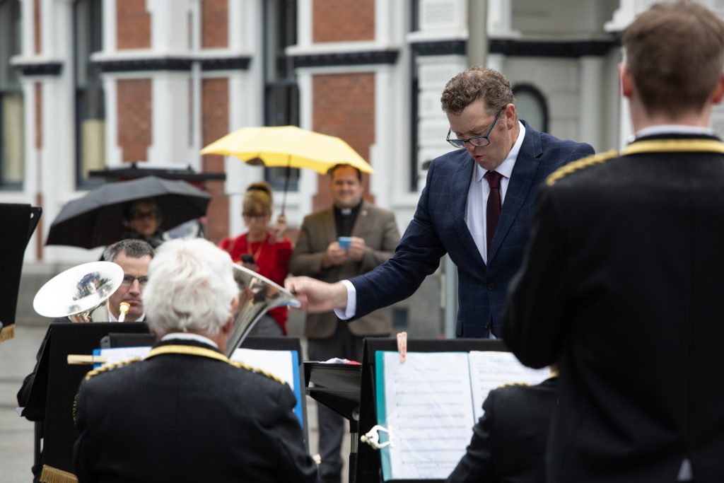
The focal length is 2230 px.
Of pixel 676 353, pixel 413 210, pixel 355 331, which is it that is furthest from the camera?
pixel 413 210

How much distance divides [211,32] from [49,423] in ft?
75.2

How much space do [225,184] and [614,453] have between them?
2567 cm

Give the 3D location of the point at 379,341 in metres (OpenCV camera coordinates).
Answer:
(0.06, 0.32, 7.22)

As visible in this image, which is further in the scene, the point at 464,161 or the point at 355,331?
the point at 355,331

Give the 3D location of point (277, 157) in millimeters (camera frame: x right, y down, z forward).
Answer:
(-691, -689, 18264)

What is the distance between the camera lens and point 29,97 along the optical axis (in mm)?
33640

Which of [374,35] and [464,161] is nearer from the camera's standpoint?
[464,161]

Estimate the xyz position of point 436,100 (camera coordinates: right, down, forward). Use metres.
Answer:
(0.89, -1.69, 26.73)

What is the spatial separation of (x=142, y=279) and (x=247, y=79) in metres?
19.8

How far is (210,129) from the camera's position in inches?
1214

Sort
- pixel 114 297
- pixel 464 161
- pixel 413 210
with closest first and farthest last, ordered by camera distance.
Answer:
1. pixel 464 161
2. pixel 114 297
3. pixel 413 210

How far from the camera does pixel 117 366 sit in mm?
6171

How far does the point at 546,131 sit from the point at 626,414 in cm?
2339

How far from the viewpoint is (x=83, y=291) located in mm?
9382

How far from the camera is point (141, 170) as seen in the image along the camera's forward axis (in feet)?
65.9

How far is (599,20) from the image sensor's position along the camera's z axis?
28309 millimetres

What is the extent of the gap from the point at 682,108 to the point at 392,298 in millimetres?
4001

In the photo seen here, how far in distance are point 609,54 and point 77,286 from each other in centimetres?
1906

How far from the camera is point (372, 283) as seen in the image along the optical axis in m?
8.45

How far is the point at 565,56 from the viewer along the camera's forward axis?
2825 centimetres

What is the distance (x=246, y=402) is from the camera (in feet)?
19.2

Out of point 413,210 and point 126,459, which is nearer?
point 126,459
